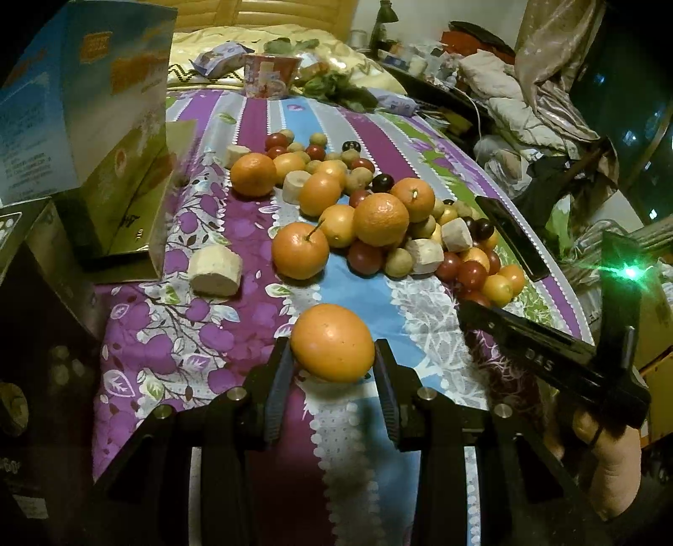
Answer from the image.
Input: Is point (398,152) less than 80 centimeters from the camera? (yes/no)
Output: Yes.
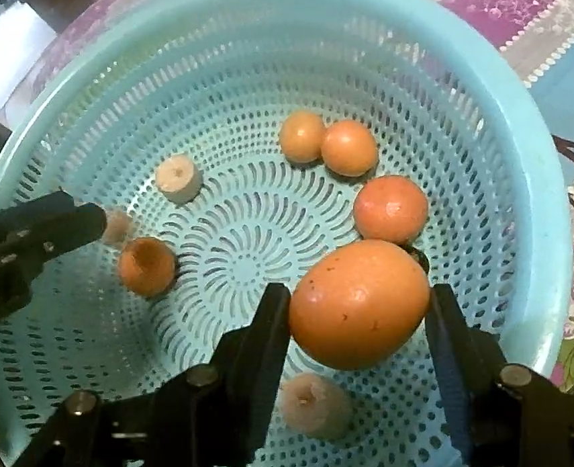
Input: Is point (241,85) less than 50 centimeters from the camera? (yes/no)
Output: Yes.
